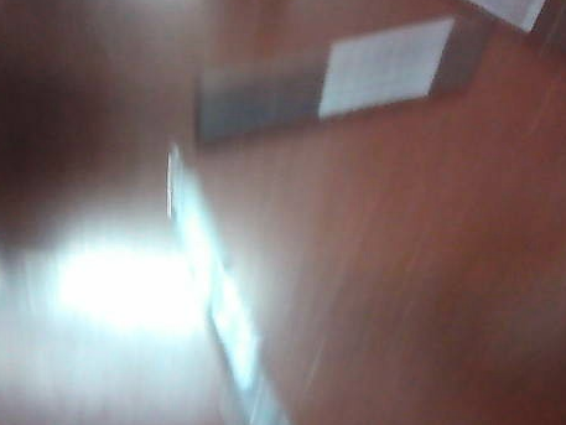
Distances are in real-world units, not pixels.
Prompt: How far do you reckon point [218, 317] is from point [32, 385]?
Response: 7.2 centimeters

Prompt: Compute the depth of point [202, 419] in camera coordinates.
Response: 20.2 centimeters

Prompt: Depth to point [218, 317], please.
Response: 21.8 centimeters

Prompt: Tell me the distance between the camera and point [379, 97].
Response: 27.2 centimeters

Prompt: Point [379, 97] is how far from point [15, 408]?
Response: 20.4 centimeters

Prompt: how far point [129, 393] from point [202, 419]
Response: 2.9 centimeters

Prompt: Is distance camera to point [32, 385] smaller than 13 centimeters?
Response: no

